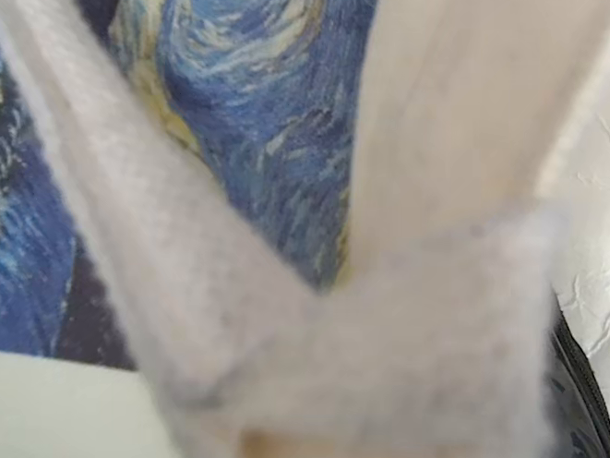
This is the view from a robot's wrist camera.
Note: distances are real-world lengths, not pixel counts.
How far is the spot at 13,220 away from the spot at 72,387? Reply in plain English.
That's roughly 1.1 inches.
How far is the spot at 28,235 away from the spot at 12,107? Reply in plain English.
That's roughly 0.9 inches.
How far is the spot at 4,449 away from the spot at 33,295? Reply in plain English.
That's roughly 0.8 inches.
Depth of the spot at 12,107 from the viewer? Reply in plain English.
4.5 inches from the camera.
